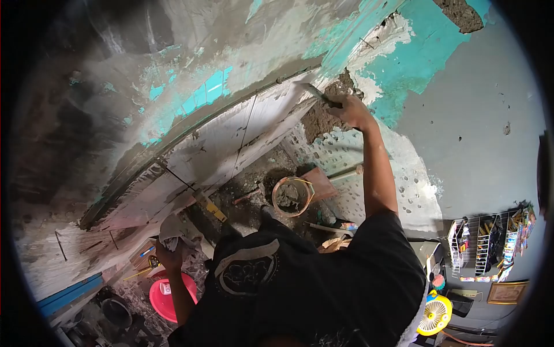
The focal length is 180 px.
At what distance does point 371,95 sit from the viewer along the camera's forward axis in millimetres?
618

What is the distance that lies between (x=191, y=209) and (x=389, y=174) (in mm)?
1235

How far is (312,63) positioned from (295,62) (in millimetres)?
95

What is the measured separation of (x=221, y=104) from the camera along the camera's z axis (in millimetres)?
323

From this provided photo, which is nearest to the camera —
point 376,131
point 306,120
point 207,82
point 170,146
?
point 207,82

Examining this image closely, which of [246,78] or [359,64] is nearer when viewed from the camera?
[246,78]

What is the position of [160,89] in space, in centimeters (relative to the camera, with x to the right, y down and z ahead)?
(-14.7, -10.7, 16.7)

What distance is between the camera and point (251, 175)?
1425 mm

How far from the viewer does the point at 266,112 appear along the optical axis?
52.5 centimetres

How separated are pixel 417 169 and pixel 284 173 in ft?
3.441

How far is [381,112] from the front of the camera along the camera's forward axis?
0.633 meters

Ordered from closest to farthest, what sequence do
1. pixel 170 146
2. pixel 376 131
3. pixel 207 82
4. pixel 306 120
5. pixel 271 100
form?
1. pixel 207 82
2. pixel 170 146
3. pixel 376 131
4. pixel 271 100
5. pixel 306 120

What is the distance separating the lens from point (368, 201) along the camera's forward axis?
1.251 ft

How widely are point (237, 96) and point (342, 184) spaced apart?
1.046m

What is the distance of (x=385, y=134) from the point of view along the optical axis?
2.251ft

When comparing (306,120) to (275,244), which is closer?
(275,244)

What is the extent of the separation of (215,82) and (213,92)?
23mm

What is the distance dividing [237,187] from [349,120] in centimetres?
114.1

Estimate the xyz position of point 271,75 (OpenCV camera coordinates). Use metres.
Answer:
(-0.014, -0.223, 0.356)

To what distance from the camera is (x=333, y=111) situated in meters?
0.395

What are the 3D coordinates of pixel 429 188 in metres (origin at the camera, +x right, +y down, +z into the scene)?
(0.726, 0.063, 0.626)

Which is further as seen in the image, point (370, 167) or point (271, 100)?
point (271, 100)

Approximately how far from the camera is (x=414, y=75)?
0.406 meters
